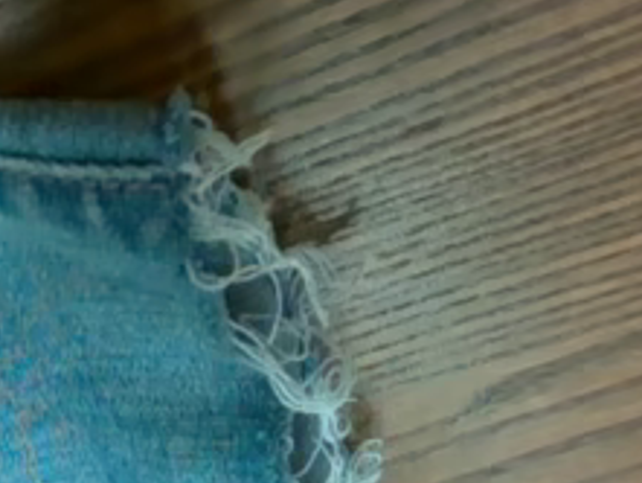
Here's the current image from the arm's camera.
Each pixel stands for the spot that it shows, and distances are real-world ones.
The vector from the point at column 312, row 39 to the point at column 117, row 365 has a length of 6.3 cm.
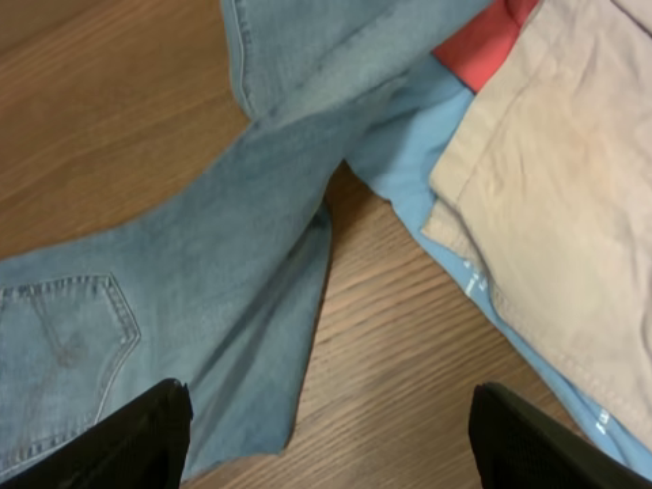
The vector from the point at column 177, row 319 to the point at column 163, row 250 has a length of 5.3 cm.
